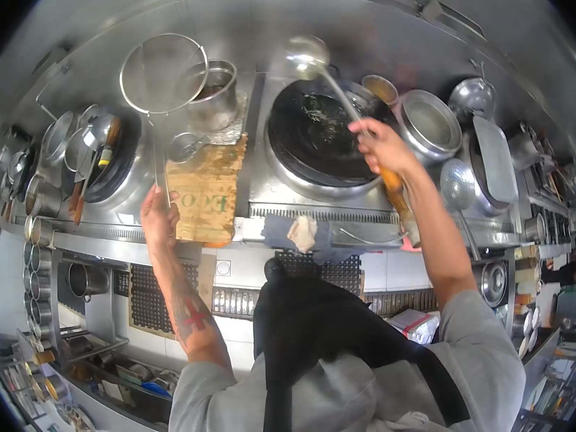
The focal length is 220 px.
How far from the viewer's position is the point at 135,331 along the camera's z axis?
1278mm

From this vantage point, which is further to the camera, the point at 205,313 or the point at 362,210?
the point at 362,210

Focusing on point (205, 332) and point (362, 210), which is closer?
point (205, 332)

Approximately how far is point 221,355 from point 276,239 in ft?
1.311

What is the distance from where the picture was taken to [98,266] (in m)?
1.173

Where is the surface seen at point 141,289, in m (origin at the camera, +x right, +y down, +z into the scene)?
(-1.168, 0.570, 1.402)

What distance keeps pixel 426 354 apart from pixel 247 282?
1.316 metres

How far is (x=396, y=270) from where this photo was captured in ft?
4.759

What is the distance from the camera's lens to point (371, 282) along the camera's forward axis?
1457mm

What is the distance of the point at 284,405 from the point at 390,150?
0.392m

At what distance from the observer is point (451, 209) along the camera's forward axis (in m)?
0.770

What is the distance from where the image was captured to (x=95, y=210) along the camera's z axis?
71.9 centimetres

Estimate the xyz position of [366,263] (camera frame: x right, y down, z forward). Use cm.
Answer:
(55.1, 33.3, 145.1)

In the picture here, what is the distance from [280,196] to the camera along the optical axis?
0.806 metres

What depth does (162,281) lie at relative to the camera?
0.356 meters

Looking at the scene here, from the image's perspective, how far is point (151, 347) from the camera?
1.254 meters

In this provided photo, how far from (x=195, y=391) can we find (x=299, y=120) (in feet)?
2.554

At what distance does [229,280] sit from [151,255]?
112.1 cm

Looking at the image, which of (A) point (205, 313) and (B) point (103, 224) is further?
(B) point (103, 224)

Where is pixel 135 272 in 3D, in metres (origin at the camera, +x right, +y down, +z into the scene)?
(-1.236, 0.440, 1.422)

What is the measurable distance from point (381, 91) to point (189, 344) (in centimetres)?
111.8
